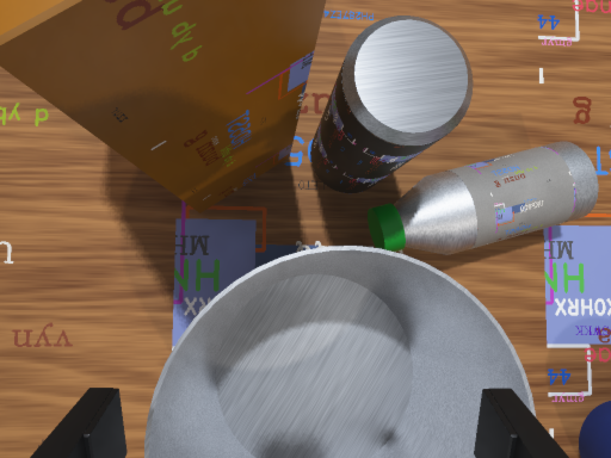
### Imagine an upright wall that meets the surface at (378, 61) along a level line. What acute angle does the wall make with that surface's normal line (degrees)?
about 0°

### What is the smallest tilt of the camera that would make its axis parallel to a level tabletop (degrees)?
about 83°

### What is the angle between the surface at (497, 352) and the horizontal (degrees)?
about 88°

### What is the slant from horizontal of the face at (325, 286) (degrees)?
about 0°

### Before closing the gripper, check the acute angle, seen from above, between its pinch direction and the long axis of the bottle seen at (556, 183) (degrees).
about 15°

